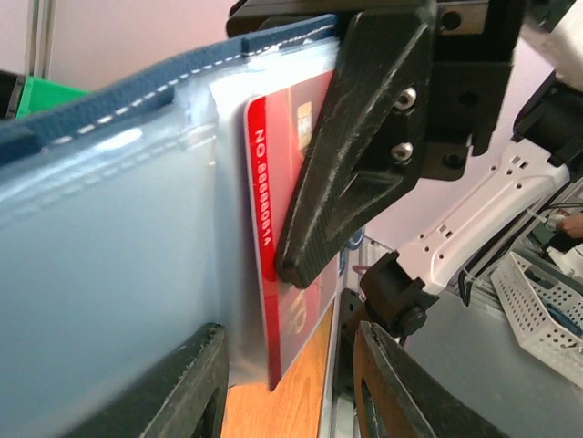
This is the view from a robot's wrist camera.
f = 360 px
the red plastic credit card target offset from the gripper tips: left by 0.3 centimetres, up by 5.8 centimetres and forward by 0.6 centimetres
